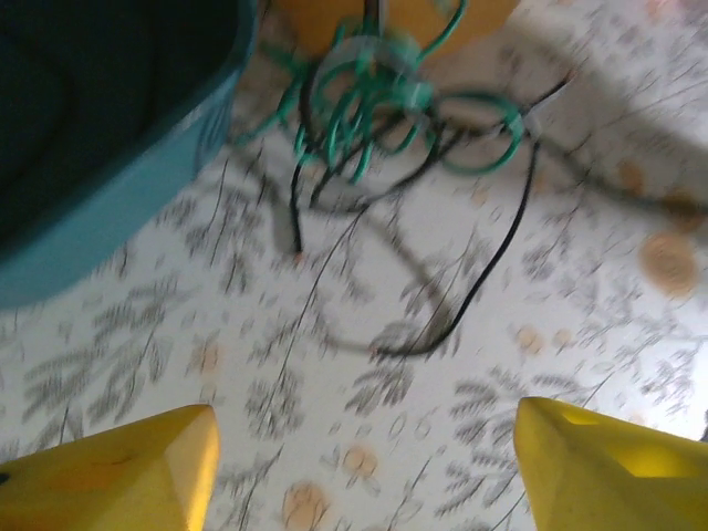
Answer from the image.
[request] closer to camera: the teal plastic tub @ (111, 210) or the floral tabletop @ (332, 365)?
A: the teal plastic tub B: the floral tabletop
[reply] A: the teal plastic tub
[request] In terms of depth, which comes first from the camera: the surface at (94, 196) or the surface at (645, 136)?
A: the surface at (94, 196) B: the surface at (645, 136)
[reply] A: the surface at (94, 196)
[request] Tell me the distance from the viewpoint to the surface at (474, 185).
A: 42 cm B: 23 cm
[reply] B: 23 cm
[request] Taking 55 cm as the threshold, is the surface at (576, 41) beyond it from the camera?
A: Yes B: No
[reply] B: No
